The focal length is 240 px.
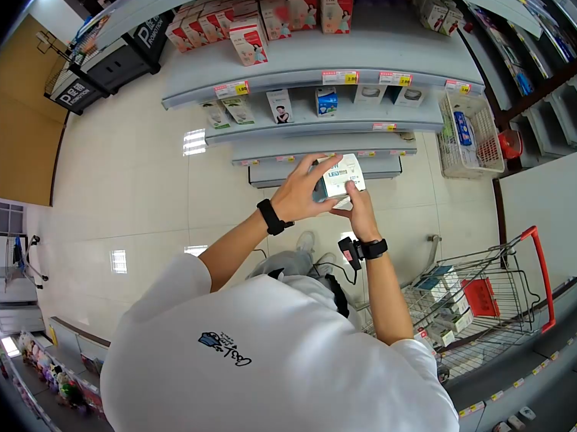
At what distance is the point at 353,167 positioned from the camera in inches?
16.69

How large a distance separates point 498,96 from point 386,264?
2130mm

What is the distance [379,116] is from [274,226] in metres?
0.629

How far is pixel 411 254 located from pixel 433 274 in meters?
0.461

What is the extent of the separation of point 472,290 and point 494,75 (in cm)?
194.2

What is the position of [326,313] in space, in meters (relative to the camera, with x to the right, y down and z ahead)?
(0.069, 0.183, 0.409)

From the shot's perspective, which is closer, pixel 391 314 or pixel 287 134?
pixel 391 314

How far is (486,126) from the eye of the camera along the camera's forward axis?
46.50 inches

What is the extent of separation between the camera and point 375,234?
43.2 cm

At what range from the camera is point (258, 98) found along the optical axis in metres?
0.753

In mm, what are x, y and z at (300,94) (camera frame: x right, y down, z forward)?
(34, -432, 751)

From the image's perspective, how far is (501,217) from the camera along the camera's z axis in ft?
4.143

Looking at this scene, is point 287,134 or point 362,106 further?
point 287,134

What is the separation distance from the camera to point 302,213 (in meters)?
0.417

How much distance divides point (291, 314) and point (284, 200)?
195mm

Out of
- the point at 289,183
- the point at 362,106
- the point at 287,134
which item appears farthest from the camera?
the point at 287,134

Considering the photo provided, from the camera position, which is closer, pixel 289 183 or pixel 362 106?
pixel 289 183

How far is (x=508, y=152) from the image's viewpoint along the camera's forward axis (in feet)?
3.749

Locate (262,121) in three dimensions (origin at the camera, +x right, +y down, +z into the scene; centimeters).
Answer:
(-9.8, -33.5, 78.9)

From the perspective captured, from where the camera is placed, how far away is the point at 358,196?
41.2 cm

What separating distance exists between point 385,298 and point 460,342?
0.865m

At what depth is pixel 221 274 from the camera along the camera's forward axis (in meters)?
0.433

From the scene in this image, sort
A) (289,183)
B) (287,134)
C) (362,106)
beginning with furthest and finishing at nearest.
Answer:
(287,134) > (362,106) > (289,183)
